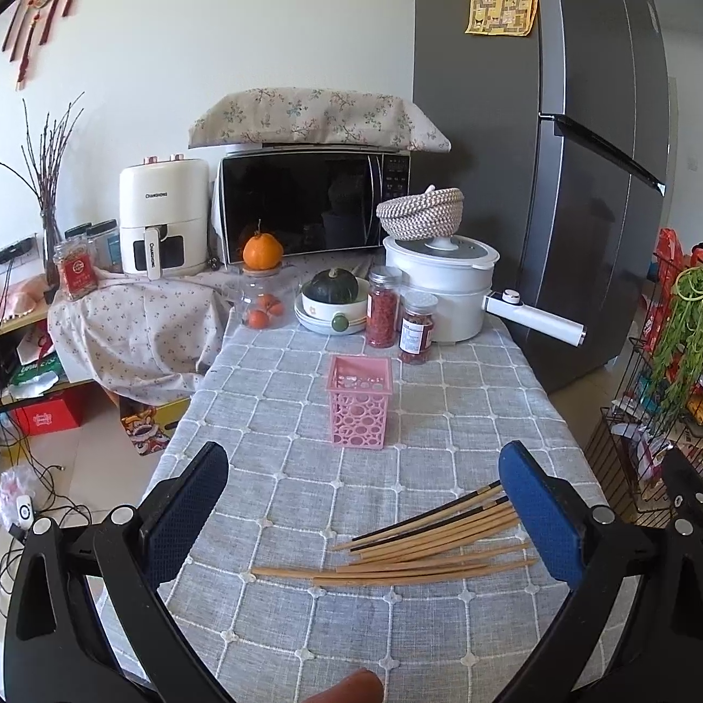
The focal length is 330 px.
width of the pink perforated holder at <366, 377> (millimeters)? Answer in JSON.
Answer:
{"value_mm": 69}
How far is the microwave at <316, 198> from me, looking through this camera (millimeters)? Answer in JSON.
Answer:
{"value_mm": 699}
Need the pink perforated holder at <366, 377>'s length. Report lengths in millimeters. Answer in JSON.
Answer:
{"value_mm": 121}
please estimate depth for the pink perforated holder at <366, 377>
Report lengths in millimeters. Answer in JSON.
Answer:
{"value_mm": 446}
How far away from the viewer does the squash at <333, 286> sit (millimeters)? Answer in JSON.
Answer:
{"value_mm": 655}
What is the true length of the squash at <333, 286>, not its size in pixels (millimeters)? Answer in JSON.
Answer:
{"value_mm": 111}
